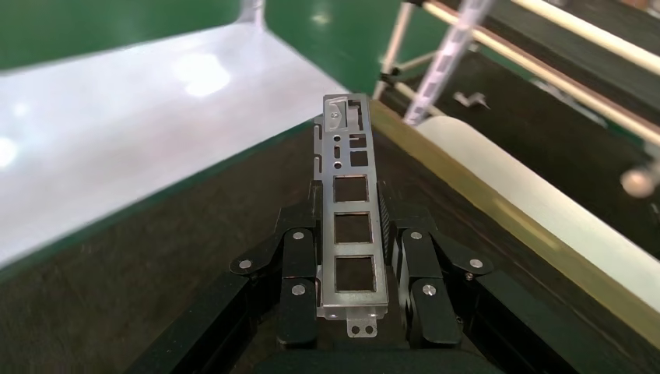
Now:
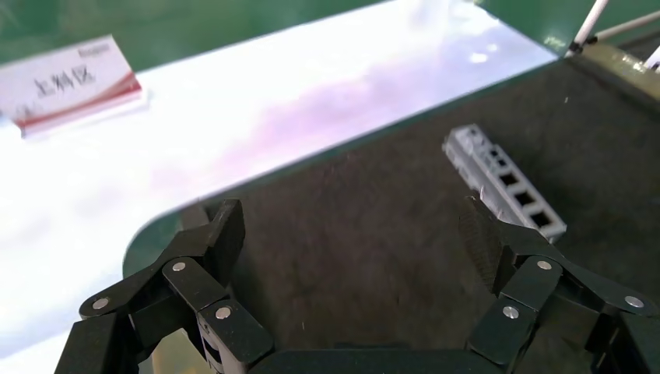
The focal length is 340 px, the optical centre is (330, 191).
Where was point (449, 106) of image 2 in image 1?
[241, 160]
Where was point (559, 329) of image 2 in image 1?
on the gripper
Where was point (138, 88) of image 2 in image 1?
out of view
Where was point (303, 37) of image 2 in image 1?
[83, 75]
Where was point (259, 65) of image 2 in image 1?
[14, 111]
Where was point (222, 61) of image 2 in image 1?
out of view
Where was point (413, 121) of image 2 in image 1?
[200, 181]
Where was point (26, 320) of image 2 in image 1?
out of view
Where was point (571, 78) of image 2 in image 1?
hidden
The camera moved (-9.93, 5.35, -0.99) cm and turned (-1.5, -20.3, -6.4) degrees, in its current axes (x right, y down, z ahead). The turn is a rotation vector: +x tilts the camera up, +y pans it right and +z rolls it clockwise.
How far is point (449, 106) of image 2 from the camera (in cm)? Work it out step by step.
In image 1: (241, 160)
Lens distortion: small
With the camera's turn undone = (241, 160) rotated by (1.5, 20.3, 6.4) degrees = (368, 149)
Disparity in x = 368 - 449 = -81 px
Pixels from centre = 368 - 330 = 38 px
Depth = (focal length * move right - pixels from centre * move ahead) / disparity = (340 * (-9.93) - 38 * (-0.99)) / (-81) = (-3376.2 - (-37.62)) / (-81) = -3338.58 / (-81) = 41.2 cm
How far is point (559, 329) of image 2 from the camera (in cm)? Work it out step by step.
In image 1: it moves with the camera, so can't triangulate
Depth by eye ≈ 10.1 cm
